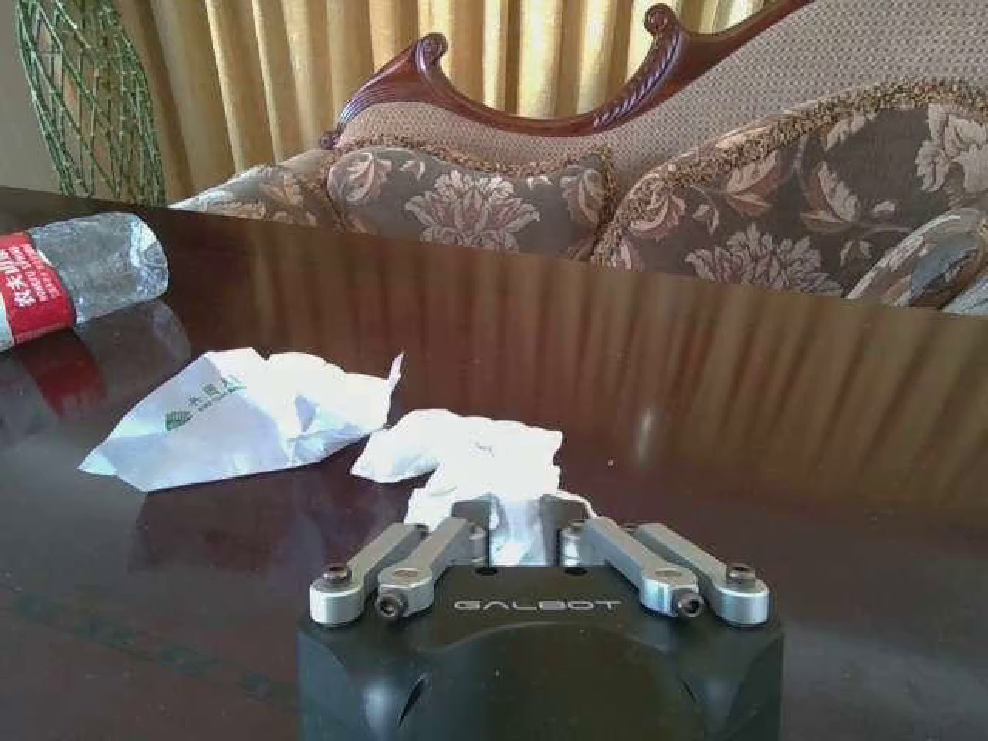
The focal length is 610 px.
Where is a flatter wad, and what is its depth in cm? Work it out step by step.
Position in the image: (249, 414)
Edges: (111, 433), (396, 387)
Apparent size = sqrt((396 - 111)^2 + (433 - 387)^2) = 289 px
True size: about 13.0 cm
Depth = focal length * true size / apparent size = 610 * 13.0 / 289 = 27.4 cm
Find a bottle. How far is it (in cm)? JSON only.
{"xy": [76, 275], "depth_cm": 35.3}
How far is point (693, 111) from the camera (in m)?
1.412
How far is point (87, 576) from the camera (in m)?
0.221
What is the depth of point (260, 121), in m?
2.363
